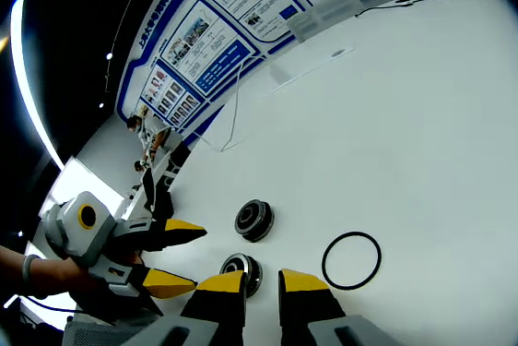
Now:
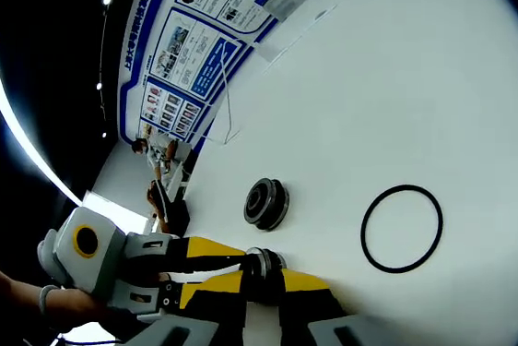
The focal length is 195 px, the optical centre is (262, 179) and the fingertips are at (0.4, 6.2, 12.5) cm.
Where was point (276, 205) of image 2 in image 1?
[264, 223]
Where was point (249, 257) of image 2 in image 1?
[234, 260]
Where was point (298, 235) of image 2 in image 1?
[274, 249]
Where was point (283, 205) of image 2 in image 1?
[268, 224]
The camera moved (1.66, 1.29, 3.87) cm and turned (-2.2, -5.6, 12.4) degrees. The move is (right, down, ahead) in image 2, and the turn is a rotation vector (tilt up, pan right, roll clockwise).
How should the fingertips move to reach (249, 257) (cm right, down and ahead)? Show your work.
Match in image 1: (234, 260)
Lens distortion: small
Corrected for the turn = (234, 260) rotated by (2.2, 5.6, -12.4) degrees = (270, 253)
Shift in x = 270 - 249 = 21 px
Pixels from centre = 270 - 262 = 8 px
Depth = (focal length · move right - pixels from centre · move ahead) / shift = (195 · 1.66 - 8 · 3.87) / 21 = (323.7 - 30.96) / 21 = 292.74 / 21 = 13.9 cm
Right of the camera ≈ -1.0 cm
Down from the camera ≈ 6.0 cm
Offset = (right, down, depth) - fingertips = (-1.0, 6.0, 13.9) - (0.4, 6.2, 12.5) = (-1.4, -0.2, 1.4) cm
Between the fingers? maybe
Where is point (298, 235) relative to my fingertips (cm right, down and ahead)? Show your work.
Match in image 1: (274, 249)
Lens distortion: too large to triangulate
Depth by eye ≈ 13.3 cm
Right of the camera ≈ 2.5 cm
Down from the camera ≈ 4.0 cm
Offset = (right, down, depth) - fingertips = (2.5, 4.0, 13.3) - (0.4, 6.2, 12.5) = (2.1, -2.2, 0.8) cm
Between the fingers? no
